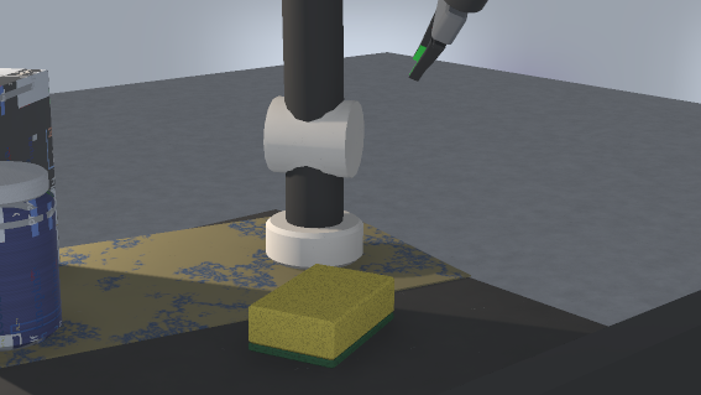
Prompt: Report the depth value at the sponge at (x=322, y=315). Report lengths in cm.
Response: 80.9 cm.

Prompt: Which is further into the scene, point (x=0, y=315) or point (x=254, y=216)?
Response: Point (x=254, y=216).

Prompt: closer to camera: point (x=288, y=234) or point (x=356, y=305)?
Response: Point (x=356, y=305).

